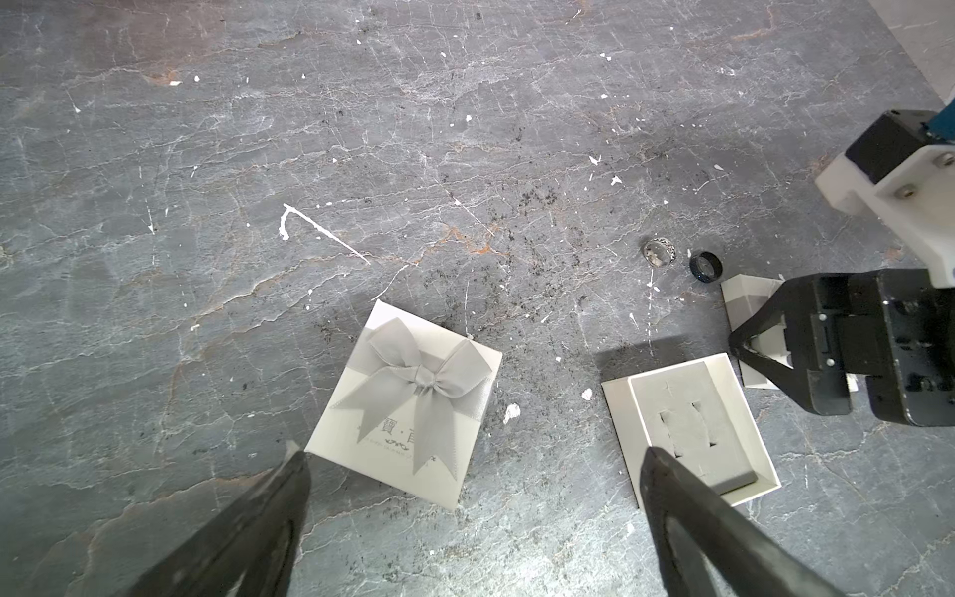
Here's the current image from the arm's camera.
Would you say the grey bow at (445, 384) is left or right of the gripper? Answer in JSON.
Answer: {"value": "left"}
Tell me how much farther the gripper must advance to line up with the grey bow at (445, 384). In cm, please. Answer in JSON.
Answer: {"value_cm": 6.6}
